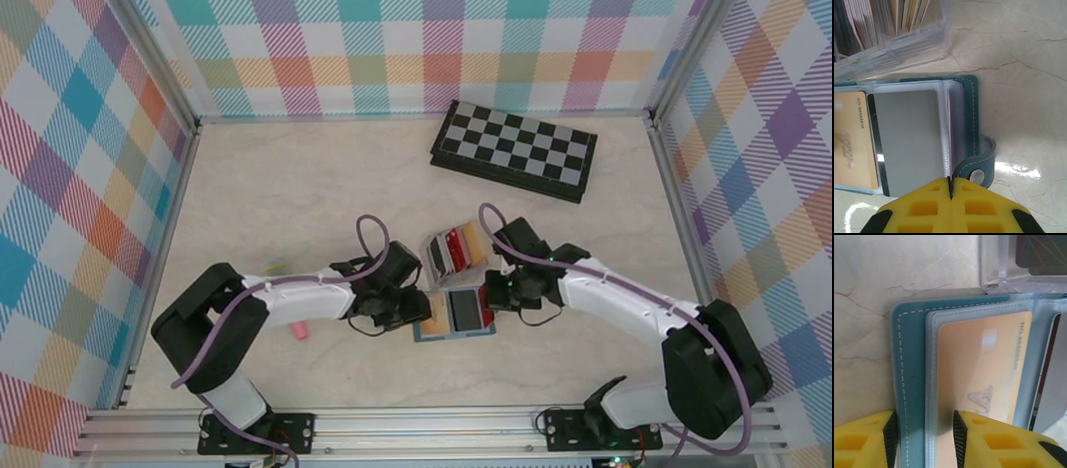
1. What up/down adjustment of the end effector, in its own frame, centers it on the card holder near x=900, y=375? No need to be exact.
1 inch up relative to the gripper axis.
2. Robot: what's my move to the yellow-tan credit card near x=984, y=369 in my own frame, on all axes? No need to be exact.
I'd say 1 inch to the right, 1 inch up and 0 inches forward.
3. Which way to the card holder near x=900, y=375 from the tool tip, left or right?
The answer is left.
